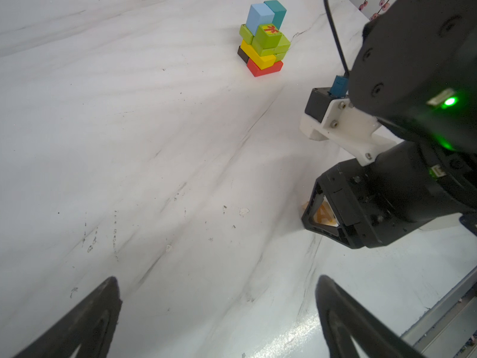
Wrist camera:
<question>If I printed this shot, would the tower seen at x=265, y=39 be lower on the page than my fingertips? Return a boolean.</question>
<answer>False.</answer>
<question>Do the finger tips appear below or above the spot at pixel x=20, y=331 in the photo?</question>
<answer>The finger tips appear above the spot at pixel x=20, y=331 in the photo.</answer>
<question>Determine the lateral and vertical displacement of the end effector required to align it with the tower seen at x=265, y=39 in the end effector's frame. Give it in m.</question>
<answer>Go 0.08 metres right and 0.12 metres up.</answer>
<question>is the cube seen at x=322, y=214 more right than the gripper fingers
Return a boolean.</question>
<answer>true</answer>
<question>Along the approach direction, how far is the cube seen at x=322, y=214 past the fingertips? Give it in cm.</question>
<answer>Estimated 14 centimetres.</answer>
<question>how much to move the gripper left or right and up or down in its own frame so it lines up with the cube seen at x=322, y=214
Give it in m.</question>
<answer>Go 0.13 metres right and 0.06 metres down.</answer>
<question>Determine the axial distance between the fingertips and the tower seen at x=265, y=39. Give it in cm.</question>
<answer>31 centimetres more.</answer>
